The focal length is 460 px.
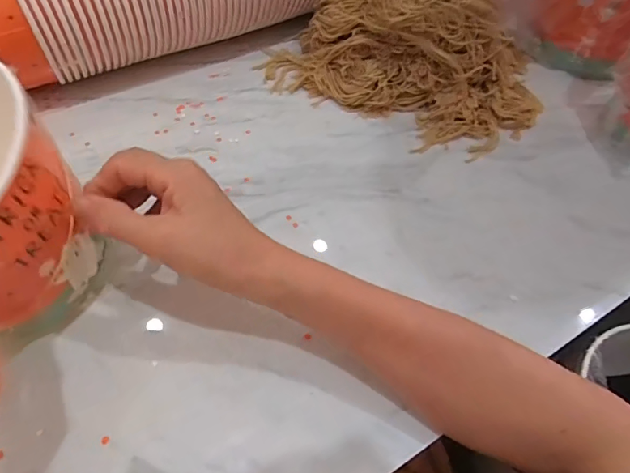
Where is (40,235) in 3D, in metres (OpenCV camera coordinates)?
(-0.162, -0.001, 0.255)

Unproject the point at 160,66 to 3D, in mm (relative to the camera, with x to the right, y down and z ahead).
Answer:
(-181, -201, 508)

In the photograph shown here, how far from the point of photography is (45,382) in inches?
12.19

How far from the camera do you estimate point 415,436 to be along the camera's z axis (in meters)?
0.324

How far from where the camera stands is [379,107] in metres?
0.494

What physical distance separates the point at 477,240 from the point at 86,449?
13.38 inches

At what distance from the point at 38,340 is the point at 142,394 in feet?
0.293

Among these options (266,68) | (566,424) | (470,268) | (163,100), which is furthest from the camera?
(266,68)

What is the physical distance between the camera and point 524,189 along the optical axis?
450 mm

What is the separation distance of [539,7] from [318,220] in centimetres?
37.8

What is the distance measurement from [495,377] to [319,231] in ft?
0.573

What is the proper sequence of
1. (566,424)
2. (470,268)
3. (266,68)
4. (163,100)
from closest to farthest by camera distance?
(566,424)
(470,268)
(163,100)
(266,68)

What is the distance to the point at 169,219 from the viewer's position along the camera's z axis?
0.867 feet

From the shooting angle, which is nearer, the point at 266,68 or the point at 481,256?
the point at 481,256

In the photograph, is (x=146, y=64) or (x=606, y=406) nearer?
(x=606, y=406)

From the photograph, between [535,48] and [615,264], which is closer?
[615,264]

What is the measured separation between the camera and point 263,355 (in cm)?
33.8

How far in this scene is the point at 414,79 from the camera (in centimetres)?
48.9

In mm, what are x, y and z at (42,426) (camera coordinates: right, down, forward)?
(-180, 124, 296)

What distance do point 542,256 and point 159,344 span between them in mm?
327

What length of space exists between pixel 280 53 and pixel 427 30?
0.178 meters

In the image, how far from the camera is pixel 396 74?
1.601ft

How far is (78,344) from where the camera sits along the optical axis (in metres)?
0.326
